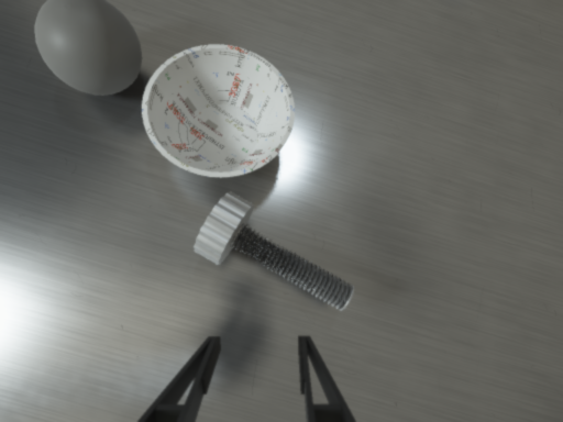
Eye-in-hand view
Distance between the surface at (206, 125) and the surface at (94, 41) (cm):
8.9
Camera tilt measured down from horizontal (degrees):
74
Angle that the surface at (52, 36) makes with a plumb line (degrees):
52
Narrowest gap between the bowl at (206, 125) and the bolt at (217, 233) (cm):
1.0
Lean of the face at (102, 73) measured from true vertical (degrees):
15
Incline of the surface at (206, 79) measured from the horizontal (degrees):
59
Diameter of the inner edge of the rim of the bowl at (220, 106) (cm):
9.8
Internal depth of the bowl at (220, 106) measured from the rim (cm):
3.8
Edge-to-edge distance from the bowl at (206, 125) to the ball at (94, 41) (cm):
2.3
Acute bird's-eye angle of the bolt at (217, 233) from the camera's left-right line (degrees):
29
